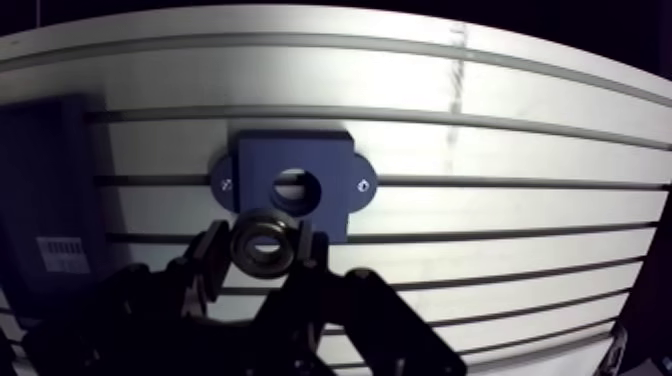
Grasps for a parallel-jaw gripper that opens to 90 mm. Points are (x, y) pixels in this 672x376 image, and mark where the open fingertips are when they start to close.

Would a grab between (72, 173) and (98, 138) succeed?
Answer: Yes

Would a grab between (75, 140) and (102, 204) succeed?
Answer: No

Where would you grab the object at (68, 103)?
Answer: [[65, 185], [114, 159]]

